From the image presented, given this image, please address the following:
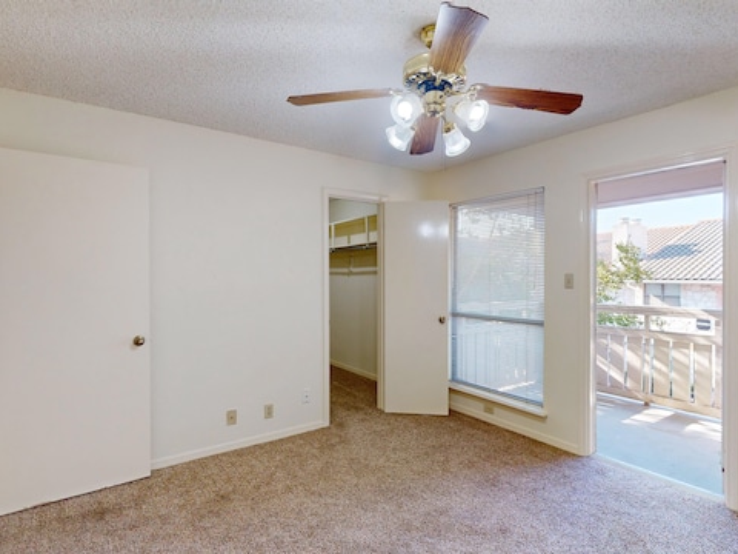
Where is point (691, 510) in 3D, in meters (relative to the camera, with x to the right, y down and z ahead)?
(1.76, 1.27, 2.20)

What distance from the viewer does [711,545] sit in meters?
1.91

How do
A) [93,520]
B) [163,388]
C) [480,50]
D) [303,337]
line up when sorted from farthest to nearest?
[303,337] > [163,388] > [93,520] > [480,50]

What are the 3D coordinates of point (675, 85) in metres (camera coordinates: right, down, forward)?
(1.65, -1.03, 2.17)

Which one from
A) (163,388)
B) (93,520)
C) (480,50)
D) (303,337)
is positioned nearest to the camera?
(480,50)

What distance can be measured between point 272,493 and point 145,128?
7.90ft

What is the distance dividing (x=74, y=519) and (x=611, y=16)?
341cm

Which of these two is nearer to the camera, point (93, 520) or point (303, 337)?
point (93, 520)

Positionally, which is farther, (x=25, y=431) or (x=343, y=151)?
(x=343, y=151)

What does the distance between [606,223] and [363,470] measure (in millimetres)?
4127

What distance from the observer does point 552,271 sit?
10.2 feet

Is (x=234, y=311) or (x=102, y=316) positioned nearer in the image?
(x=102, y=316)

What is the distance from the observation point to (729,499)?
7.24ft

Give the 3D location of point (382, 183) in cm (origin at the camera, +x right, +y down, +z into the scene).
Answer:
(13, -86, 390)

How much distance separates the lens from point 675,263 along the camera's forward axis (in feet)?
14.9

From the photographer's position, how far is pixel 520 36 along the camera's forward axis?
1.76 metres

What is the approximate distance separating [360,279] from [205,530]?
3.56m

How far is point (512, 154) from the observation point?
3.38 metres

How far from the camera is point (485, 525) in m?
2.10

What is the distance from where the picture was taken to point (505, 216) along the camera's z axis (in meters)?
3.52

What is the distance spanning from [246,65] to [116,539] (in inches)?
93.5

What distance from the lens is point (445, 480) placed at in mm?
2566

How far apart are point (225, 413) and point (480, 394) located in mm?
2081
